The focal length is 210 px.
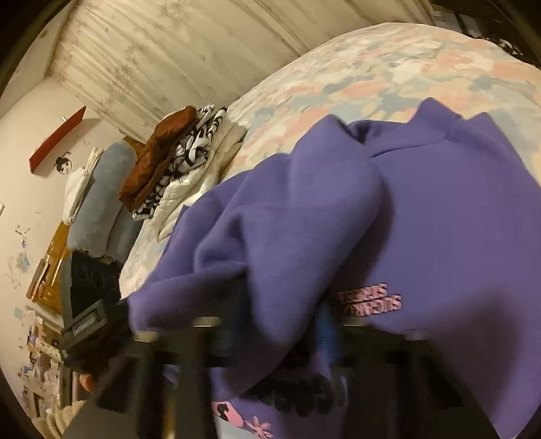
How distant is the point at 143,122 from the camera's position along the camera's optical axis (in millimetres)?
1435

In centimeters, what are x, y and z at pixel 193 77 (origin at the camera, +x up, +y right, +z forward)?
(108.0, -59.6, 115.1)

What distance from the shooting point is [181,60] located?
103.1 cm

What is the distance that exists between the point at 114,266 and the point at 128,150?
77.0 cm

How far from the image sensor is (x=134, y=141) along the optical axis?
5.179ft

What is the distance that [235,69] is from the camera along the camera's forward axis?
3.629 feet

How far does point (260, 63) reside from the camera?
106.9cm

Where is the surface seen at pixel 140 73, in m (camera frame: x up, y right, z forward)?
(1.227, -1.088, 1.068)

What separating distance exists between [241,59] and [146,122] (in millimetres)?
1025

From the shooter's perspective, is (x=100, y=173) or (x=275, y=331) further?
(x=100, y=173)

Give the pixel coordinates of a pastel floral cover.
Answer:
[371, 74]

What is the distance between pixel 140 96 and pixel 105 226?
45.43 inches

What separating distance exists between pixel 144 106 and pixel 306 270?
77.53 inches

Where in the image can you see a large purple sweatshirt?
(439, 202)

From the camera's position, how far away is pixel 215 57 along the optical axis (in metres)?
1.03

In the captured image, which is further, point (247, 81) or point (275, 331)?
point (247, 81)

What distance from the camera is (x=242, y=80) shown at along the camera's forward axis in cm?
117.6

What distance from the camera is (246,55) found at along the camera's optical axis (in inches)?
40.17

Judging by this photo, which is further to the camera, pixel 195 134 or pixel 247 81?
pixel 247 81

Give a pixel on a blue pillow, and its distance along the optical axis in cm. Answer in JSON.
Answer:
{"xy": [101, 189], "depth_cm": 90.7}
